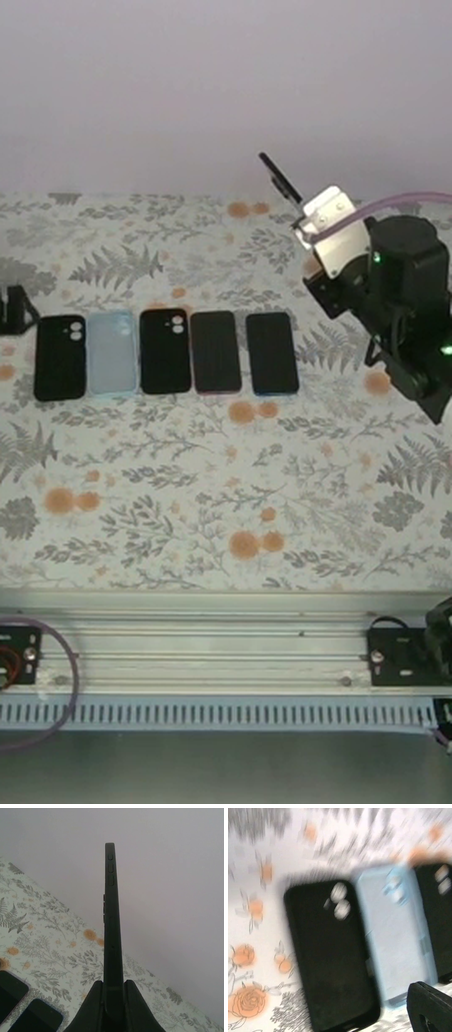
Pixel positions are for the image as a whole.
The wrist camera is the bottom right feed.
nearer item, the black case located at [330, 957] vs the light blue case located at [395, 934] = the black case
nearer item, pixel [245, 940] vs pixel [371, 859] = pixel [245, 940]
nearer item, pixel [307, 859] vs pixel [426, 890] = pixel [307, 859]
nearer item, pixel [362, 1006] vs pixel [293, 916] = pixel [293, 916]
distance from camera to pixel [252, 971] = 17 centimetres
